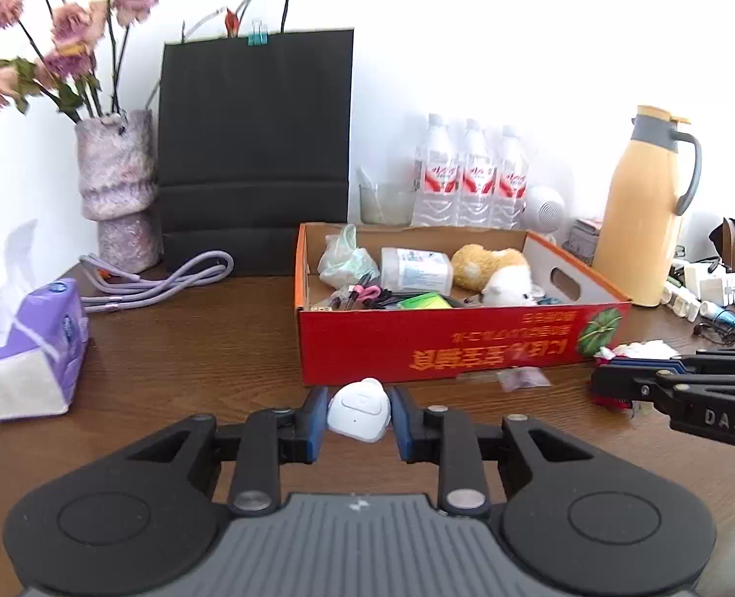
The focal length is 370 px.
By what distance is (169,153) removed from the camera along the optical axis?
1.282 feet

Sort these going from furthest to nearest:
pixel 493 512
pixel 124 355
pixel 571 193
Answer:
pixel 571 193, pixel 124 355, pixel 493 512

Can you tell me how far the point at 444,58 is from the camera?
47.5 centimetres

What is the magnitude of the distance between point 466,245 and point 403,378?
0.861 feet

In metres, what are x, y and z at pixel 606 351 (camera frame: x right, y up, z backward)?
(0.240, -0.052, -0.308)

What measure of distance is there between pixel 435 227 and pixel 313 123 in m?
0.207

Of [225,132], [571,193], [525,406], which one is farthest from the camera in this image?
[571,193]

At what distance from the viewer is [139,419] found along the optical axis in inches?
9.01

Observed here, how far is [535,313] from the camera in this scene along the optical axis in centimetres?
28.1

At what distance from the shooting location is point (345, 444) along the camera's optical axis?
233 millimetres

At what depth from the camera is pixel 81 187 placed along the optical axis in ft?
1.240

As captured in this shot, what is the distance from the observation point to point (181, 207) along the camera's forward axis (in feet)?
1.388

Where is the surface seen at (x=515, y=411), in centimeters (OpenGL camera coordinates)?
(11.9, -9.0, -26.6)

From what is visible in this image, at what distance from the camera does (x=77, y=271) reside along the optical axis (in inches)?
18.04

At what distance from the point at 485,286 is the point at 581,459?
341 mm

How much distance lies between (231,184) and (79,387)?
0.299m

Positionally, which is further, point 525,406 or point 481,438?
point 525,406

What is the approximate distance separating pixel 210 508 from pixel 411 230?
0.443 metres

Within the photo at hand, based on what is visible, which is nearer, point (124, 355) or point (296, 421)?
point (296, 421)

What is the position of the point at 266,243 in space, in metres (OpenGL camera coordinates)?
(-0.131, 0.072, -0.460)

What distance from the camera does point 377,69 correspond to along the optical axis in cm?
47.5

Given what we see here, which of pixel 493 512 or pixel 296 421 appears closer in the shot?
pixel 493 512

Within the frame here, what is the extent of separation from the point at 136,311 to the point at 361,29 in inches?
19.76
